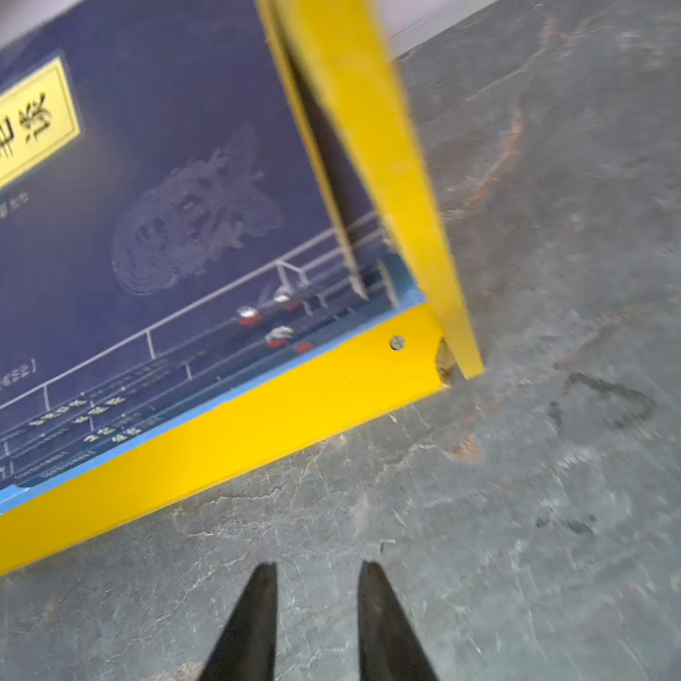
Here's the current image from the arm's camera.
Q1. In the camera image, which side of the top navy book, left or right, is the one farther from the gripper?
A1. left

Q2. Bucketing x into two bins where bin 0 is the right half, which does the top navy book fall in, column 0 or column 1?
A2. column 1

